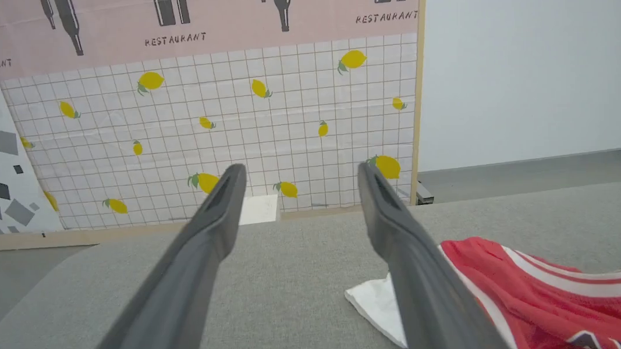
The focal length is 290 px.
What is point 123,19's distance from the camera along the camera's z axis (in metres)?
0.696

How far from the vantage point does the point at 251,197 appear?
0.964m

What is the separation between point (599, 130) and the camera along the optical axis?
1.180 metres

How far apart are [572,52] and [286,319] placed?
4.478 feet

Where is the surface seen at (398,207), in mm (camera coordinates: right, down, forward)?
(26, 10, 88)

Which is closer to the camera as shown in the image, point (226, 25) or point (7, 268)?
point (226, 25)

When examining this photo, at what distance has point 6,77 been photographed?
28.44 inches

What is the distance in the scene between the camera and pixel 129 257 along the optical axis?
39.5cm

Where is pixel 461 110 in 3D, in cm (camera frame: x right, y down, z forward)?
(56.8, -24.5, 108.8)

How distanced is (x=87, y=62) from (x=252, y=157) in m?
0.553

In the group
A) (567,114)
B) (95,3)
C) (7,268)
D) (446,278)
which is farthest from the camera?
(567,114)

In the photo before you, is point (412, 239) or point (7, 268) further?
point (7, 268)

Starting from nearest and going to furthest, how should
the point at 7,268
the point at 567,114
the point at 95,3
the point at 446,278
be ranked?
the point at 446,278 < the point at 95,3 < the point at 7,268 < the point at 567,114

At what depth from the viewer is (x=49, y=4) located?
2.153 ft

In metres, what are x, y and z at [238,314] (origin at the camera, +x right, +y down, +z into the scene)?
(-0.072, 0.141, 0.289)

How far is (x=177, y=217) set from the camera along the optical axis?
38.66 inches

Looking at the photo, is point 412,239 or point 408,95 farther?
point 408,95

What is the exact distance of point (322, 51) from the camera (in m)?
0.790

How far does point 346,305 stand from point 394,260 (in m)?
0.237

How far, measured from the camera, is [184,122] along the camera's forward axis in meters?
0.837

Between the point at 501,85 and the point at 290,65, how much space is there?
806 mm

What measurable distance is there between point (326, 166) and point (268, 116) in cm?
25.6

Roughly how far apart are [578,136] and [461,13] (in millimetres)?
747
